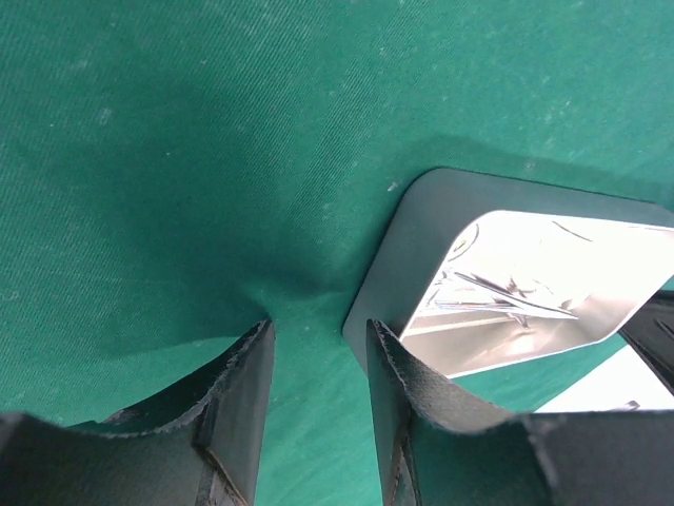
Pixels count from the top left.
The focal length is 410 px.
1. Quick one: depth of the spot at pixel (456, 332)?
21.8 cm.
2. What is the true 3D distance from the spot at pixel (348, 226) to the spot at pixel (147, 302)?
6.7 cm.
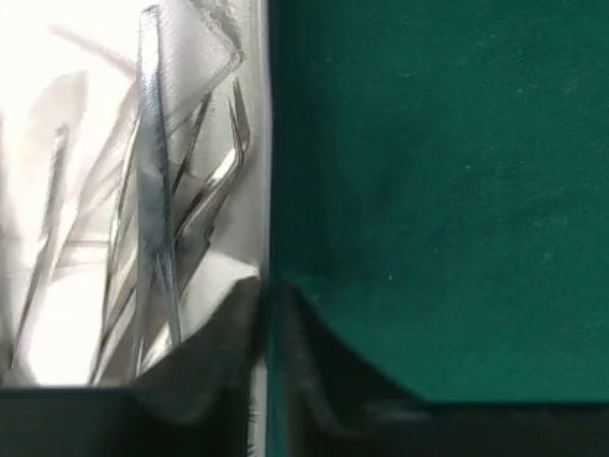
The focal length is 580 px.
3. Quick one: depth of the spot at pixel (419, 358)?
17.3 cm.
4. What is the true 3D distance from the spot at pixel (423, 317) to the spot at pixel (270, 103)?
7.5 cm.
